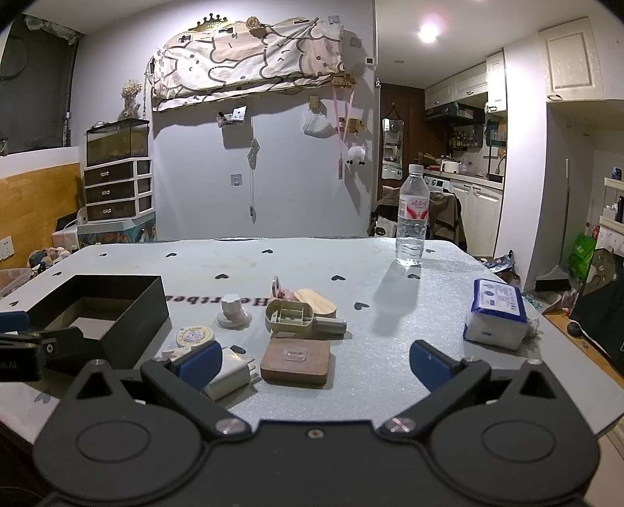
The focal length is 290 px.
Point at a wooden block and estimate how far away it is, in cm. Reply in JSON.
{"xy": [291, 360], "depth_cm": 31.2}
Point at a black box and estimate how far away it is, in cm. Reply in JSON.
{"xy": [111, 333], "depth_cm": 25.4}
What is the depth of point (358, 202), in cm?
137.7
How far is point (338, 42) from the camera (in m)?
1.027
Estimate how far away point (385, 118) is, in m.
3.027
